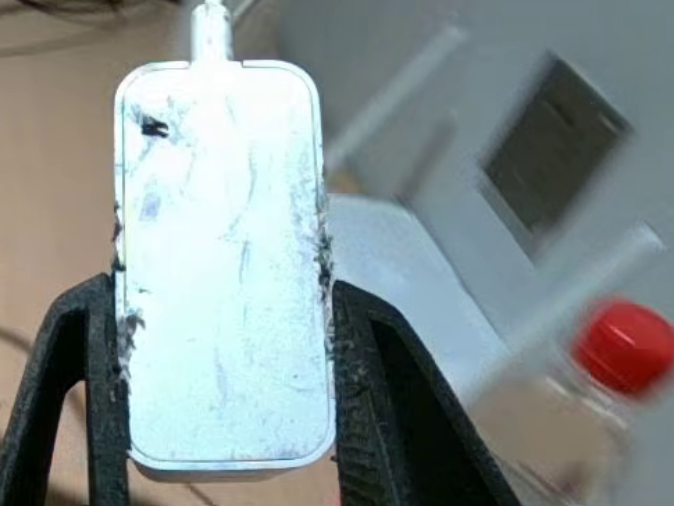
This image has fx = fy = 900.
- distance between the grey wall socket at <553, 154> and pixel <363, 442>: 60.9cm
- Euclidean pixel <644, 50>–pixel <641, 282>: 15.2cm
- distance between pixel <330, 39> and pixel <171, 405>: 95.6cm
